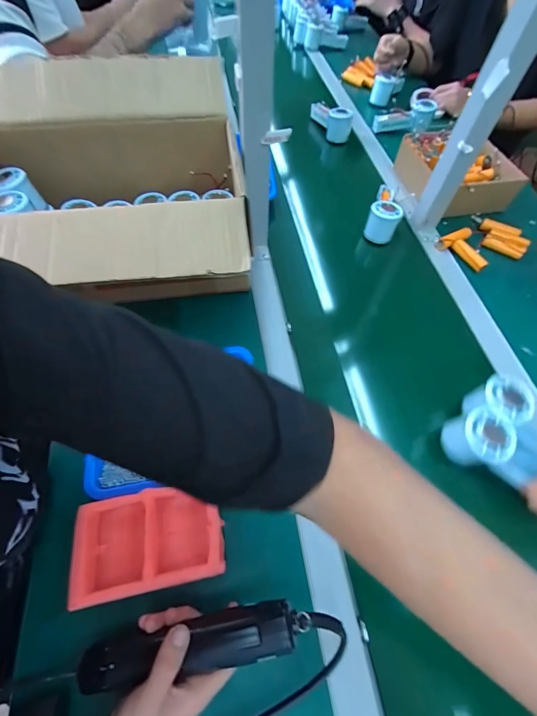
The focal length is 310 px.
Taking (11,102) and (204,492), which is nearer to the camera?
(204,492)

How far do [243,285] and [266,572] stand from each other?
396 millimetres

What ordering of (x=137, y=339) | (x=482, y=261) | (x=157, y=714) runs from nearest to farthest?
1. (x=137, y=339)
2. (x=157, y=714)
3. (x=482, y=261)

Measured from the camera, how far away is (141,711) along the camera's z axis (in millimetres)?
237

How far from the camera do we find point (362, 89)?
3.271 ft

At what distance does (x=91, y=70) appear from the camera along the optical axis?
46.5 cm

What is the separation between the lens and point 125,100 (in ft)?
1.632

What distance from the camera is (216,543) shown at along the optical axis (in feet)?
1.058

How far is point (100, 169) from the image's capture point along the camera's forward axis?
22.14 inches

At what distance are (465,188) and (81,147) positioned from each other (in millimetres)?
708

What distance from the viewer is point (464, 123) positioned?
473 millimetres

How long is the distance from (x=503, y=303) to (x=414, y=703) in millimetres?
1109

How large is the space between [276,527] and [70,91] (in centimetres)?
72.2

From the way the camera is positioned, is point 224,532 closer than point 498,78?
Yes

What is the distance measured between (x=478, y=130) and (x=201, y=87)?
0.440 meters

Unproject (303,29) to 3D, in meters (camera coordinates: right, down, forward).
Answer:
(0.124, -1.179, 1.116)

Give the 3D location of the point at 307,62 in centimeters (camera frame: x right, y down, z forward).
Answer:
(13.9, -104.8, 110.3)

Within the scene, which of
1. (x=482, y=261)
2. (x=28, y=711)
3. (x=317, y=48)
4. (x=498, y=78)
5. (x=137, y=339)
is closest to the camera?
(x=137, y=339)

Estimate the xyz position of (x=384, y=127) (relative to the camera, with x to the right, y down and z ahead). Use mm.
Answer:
(306, -610, 821)

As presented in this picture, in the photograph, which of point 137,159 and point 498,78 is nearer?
point 498,78

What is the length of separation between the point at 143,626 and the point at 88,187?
71.1 cm

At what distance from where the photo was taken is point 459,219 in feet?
2.161

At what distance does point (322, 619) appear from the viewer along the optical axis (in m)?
0.275
